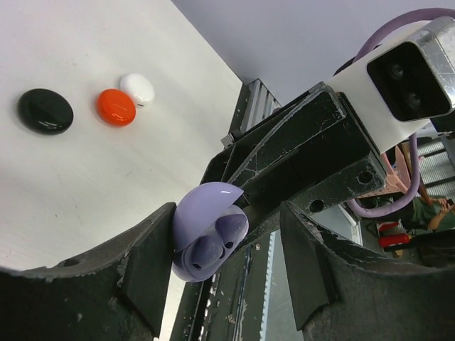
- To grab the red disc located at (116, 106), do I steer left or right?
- Hmm, left.
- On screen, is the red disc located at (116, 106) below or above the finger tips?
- The red disc located at (116, 106) appears above the finger tips in the image.
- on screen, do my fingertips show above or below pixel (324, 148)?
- In the image, the fingertips are below pixel (324, 148).
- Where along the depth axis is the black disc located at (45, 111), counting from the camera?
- Close to 27.4 cm.
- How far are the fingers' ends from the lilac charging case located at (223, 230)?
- Around 1.4 cm, I'd say.
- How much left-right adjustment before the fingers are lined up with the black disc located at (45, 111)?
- Should be 18.3 cm left.
